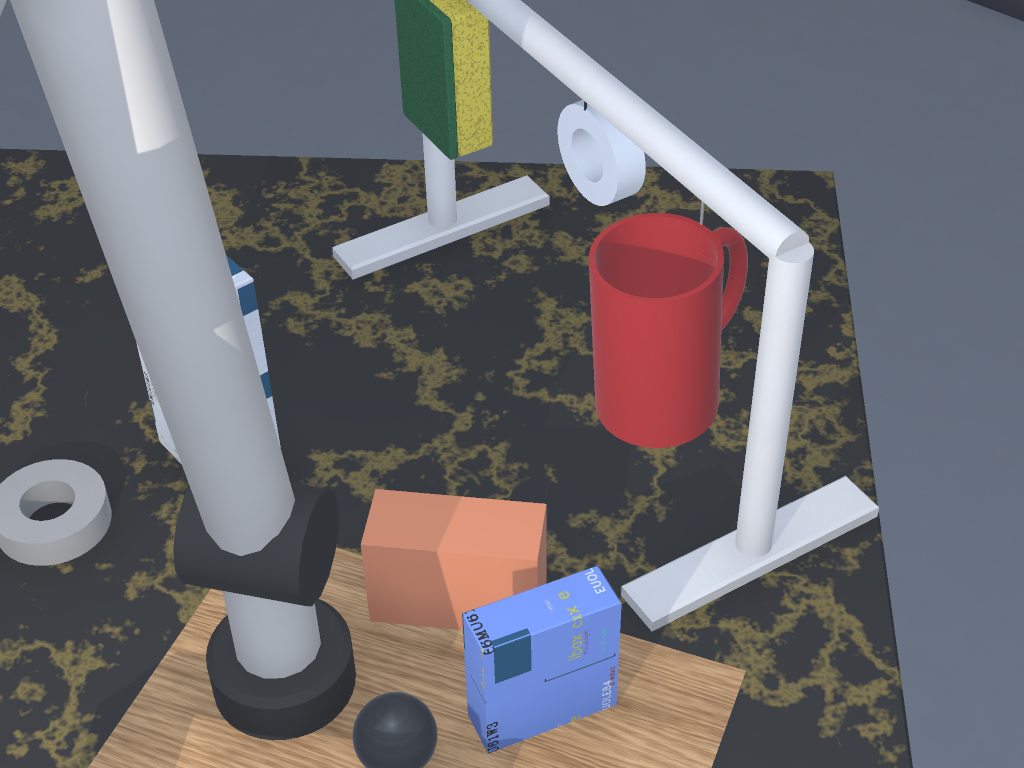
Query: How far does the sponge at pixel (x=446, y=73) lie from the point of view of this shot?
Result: 37.9 in
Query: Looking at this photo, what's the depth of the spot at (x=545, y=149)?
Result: 107.4 in
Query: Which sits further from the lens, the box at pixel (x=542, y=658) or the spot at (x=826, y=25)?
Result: the spot at (x=826, y=25)
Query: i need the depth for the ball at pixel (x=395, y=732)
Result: 30.8 in
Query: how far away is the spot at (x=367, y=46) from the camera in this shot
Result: 117.4 in
